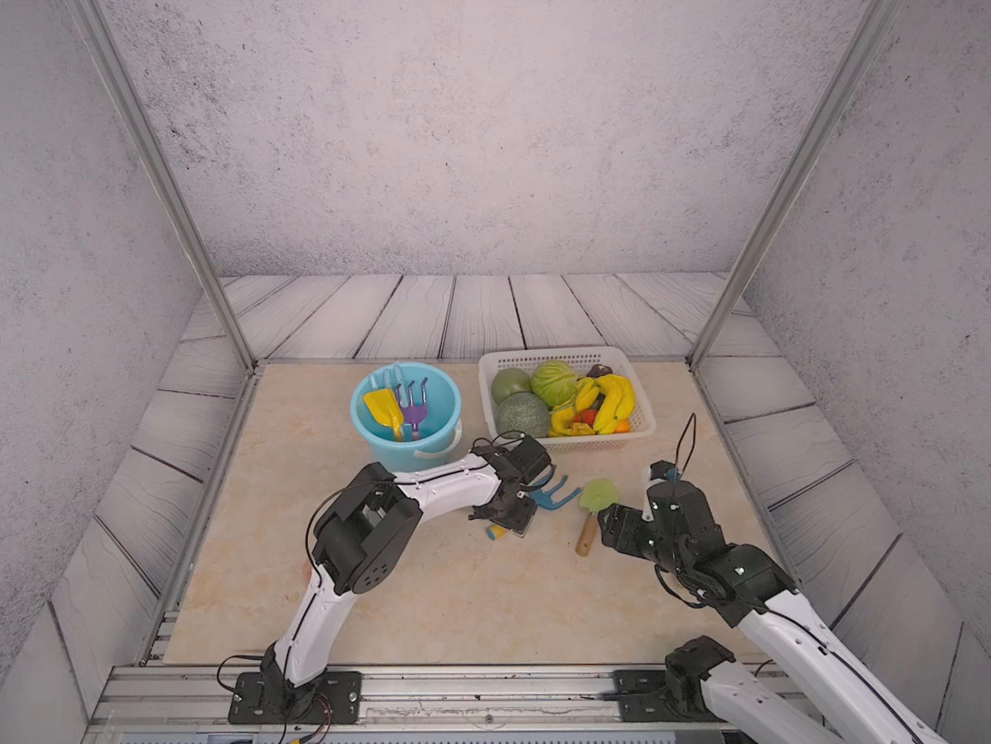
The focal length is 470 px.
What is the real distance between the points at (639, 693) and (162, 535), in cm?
88.5
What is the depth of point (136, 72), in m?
0.78
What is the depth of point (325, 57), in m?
0.77
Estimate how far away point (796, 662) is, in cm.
47.4
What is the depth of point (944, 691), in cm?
65.0
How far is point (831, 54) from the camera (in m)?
0.77
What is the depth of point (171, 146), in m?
0.87
